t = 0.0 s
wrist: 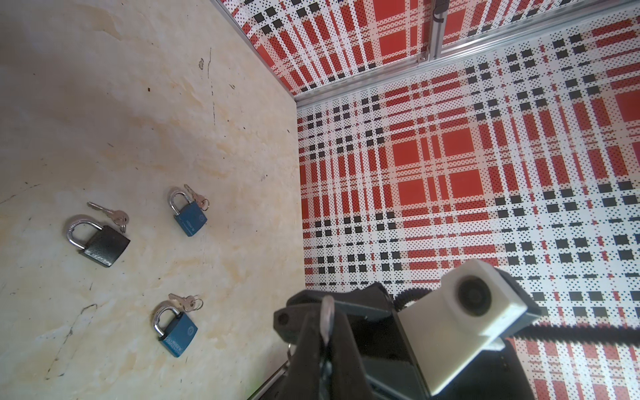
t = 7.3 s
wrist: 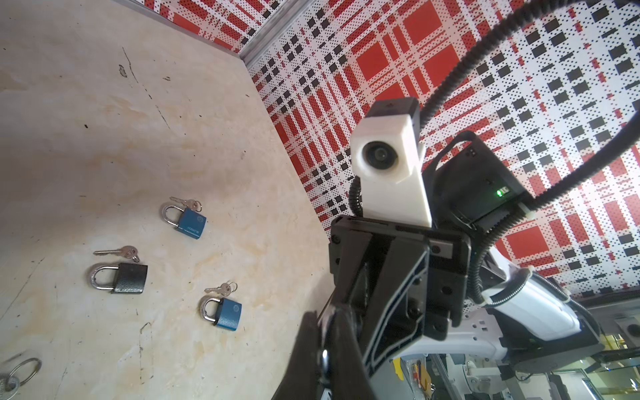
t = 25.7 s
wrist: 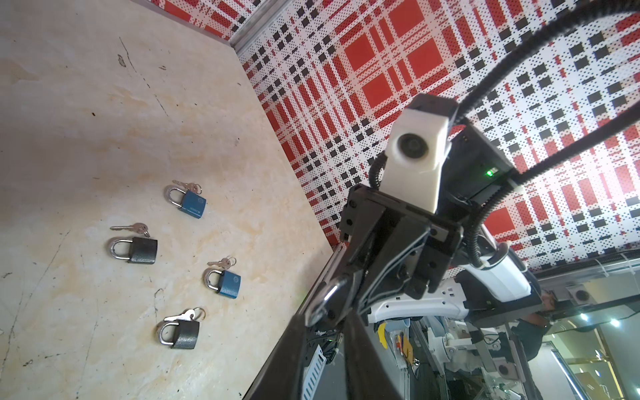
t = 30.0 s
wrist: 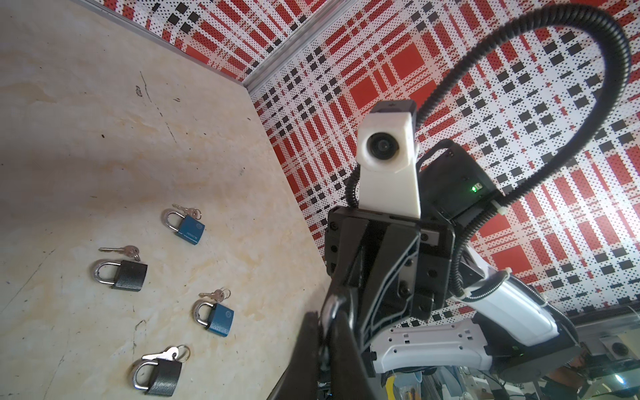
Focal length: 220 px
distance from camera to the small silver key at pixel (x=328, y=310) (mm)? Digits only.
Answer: 90
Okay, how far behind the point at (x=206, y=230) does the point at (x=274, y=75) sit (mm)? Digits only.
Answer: 384
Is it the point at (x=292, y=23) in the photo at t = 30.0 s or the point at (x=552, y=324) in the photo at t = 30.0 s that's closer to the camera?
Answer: point at (x=552, y=324) in the photo at t = 30.0 s
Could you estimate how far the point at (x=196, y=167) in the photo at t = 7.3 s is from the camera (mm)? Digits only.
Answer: 412
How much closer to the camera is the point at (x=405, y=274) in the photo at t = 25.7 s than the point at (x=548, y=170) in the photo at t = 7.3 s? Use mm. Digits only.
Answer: 350
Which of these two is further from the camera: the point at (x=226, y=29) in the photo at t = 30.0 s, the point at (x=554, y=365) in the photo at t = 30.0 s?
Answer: point at (x=226, y=29) in the photo at t = 30.0 s
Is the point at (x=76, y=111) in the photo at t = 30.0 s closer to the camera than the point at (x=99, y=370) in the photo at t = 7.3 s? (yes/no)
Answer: no
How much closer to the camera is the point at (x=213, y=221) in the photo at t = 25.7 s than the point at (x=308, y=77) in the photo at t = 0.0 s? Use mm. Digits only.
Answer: 317
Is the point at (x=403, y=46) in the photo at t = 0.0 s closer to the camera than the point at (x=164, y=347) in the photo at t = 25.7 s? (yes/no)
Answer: no
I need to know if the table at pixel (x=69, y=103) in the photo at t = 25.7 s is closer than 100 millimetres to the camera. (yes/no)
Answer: no
